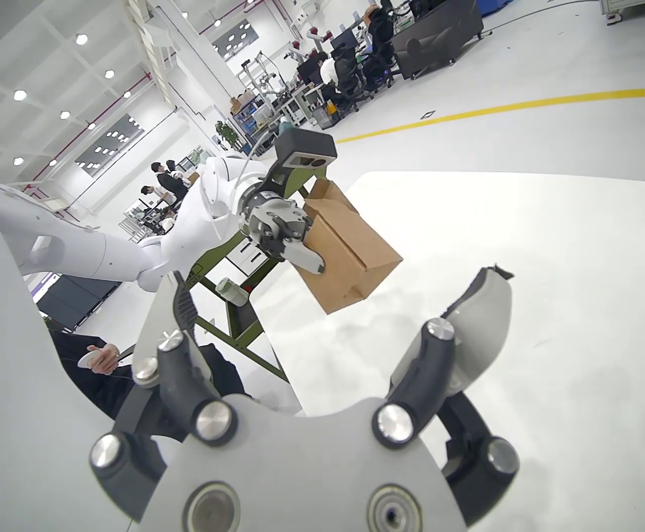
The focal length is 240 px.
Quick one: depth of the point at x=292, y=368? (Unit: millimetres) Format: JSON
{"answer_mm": 495}
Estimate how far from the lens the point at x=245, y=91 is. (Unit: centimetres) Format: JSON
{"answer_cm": 492.0}
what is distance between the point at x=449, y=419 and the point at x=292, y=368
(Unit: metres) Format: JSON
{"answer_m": 0.460}
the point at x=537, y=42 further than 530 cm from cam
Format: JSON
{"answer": false}
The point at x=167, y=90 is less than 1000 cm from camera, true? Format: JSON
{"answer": true}
